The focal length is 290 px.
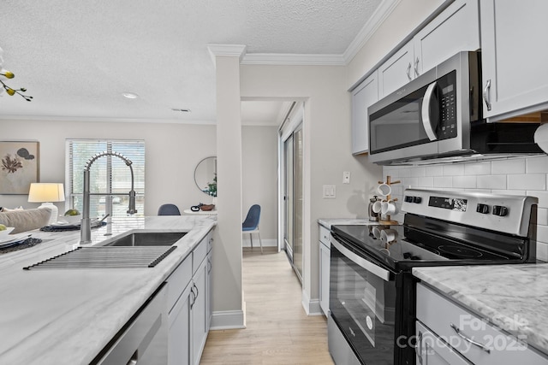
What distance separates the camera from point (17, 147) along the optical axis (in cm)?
491

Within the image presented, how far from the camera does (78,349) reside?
1.79ft

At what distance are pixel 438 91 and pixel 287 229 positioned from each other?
370 cm

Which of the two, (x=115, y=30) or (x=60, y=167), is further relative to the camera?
(x=60, y=167)

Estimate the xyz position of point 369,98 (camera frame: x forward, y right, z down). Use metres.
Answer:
(2.22, 0.74, -0.65)

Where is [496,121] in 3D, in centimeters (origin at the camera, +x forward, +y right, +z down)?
(111, 86, -24)

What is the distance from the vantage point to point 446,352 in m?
0.91

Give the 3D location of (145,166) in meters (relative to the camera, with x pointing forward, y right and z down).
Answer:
(5.26, -2.36, -0.30)

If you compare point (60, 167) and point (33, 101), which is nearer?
point (33, 101)

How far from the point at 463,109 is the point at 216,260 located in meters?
1.99

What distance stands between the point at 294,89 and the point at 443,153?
1.60 meters

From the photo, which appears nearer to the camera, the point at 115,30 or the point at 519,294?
the point at 519,294

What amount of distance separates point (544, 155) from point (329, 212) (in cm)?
158

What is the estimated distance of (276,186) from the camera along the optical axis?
5.34 metres

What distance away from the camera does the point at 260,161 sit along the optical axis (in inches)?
210

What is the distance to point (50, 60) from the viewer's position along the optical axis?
106 inches

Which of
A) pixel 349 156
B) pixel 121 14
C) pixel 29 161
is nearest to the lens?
pixel 121 14

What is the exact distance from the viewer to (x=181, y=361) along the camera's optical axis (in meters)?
1.33

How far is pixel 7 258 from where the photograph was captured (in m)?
1.17

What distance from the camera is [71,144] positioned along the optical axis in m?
5.07

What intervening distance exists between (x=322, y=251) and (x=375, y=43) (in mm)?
1672

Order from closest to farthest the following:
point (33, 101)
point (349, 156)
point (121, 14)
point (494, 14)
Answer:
point (494, 14) < point (121, 14) < point (349, 156) < point (33, 101)

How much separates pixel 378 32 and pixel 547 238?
1.57 meters
